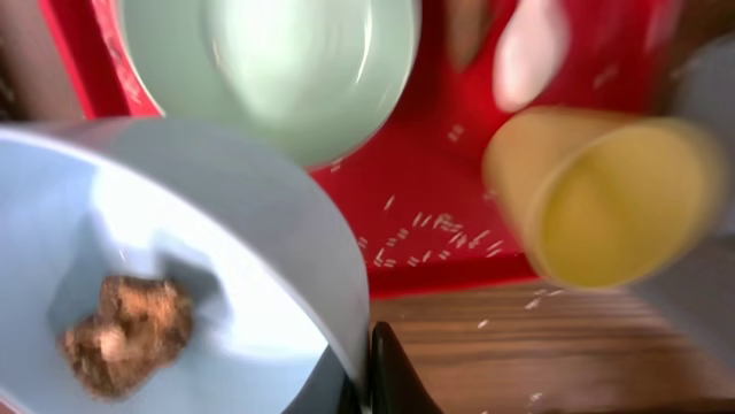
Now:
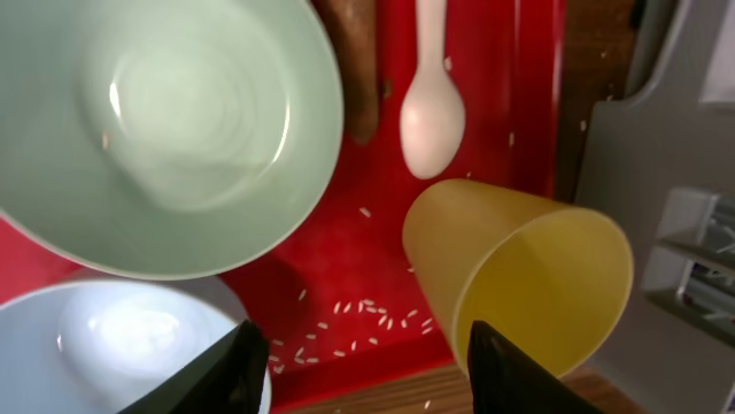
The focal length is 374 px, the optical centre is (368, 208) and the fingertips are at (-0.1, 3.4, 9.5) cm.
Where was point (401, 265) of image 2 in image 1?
[478, 189]
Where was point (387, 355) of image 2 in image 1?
[455, 269]
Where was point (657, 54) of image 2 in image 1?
out of view
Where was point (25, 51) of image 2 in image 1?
out of view
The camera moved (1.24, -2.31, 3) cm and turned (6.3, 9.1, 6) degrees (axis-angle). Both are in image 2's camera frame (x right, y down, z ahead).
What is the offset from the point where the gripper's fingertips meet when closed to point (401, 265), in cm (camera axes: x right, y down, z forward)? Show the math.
Match in image 1: (478, 189)
Lens distortion: small
Without the rotation = (478, 189) rotated by (-6.3, -9.1, -6) degrees = (415, 222)
Shift in y = 222 - 265 = -43 px
Pixels from centre = 222 - 208 = 14 px
Depth = (focal length × move down - pixels from centre × move ahead) / shift = (374 × (-2.31) - 14 × 3) / (-43) = (-863.94 - 42) / (-43) = -905.94 / (-43) = 21.1 cm
Right of the camera = (x - centre x) × depth / focal length = (401 - 368) × 21.1 / 374 = 1.9 cm
Down from the camera = (y - centre y) × depth / focal length = (265 - 208) × 21.1 / 374 = 3.2 cm
Offset = (right, down, depth) - fingertips = (1.9, 3.2, 21.1) - (-0.1, 3.4, 9.5) = (2.0, -0.2, 11.6) cm
Between the fingers? no
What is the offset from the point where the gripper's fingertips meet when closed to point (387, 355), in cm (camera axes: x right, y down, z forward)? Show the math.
Match in image 1: (455, 269)
Lens distortion: small
Without the rotation = (455, 269) rotated by (-6.3, -9.1, -6) degrees = (403, 304)
Shift in y = 304 - 355 = -51 px
Pixels from centre = 304 - 208 = 96 px
Depth = (focal length × move down - pixels from centre × move ahead) / shift = (374 × (-2.31) - 96 × 3) / (-51) = (-863.94 - 288) / (-51) = -1151.94 / (-51) = 22.6 cm
Right of the camera = (x - centre x) × depth / focal length = (387 - 368) × 22.6 / 374 = 1.1 cm
Down from the camera = (y - centre y) × depth / focal length = (355 - 208) × 22.6 / 374 = 8.9 cm
Offset = (right, down, depth) - fingertips = (1.1, 8.9, 22.6) - (-0.1, 3.4, 9.5) = (1.2, 5.5, 13.1) cm
Between the fingers? no
